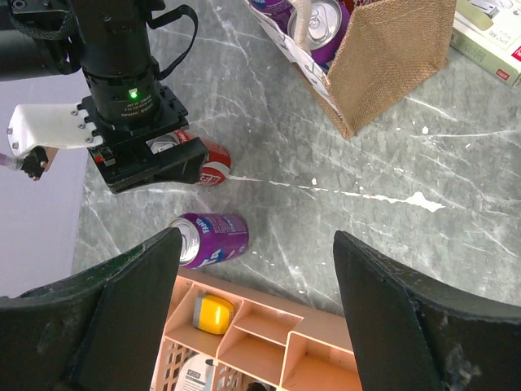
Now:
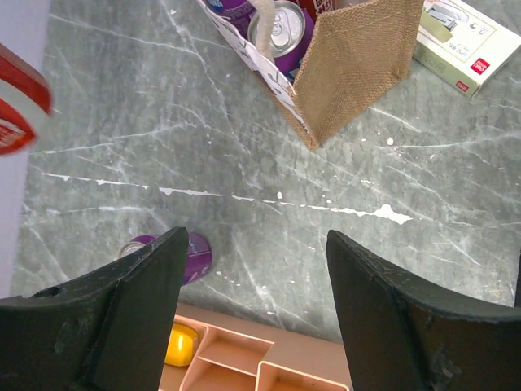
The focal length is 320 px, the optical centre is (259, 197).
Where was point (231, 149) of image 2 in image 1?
[269, 137]
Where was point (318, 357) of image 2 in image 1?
[345, 333]
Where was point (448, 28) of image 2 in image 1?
[490, 16]
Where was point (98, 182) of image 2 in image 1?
hidden
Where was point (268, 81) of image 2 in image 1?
[305, 72]
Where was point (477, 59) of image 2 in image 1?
[519, 47]
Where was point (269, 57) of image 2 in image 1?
[306, 49]
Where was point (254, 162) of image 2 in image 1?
[291, 150]
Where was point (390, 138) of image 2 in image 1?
[425, 127]
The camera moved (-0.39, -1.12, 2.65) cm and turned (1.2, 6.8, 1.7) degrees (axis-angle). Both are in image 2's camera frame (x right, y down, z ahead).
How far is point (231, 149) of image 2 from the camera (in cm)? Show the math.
In image 1: (269, 137)
Lens distortion: small
With the camera's turn undone = (269, 137) rotated by (-1.2, -6.8, -1.7) degrees = (229, 144)
Shift in y = 144 − 149 = -5 px, too small to triangulate
Estimated depth ≈ 42.1 cm
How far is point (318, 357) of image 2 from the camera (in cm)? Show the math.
In image 1: (345, 333)
Lens distortion: small
With the camera's turn undone = (345, 333) rotated by (-1.2, -6.8, -1.7) degrees = (310, 335)
Shift in y = 335 − 357 = -22 px
Pixels from centre = 335 − 197 = 138 px
Depth = (focal length × move down − pixels from centre × move ahead) / shift = (320 × (-1.12) − 138 × 2.65) / (-22) = (-358.4 − 365.7) / (-22) = -724.1 / (-22) = 32.9 cm
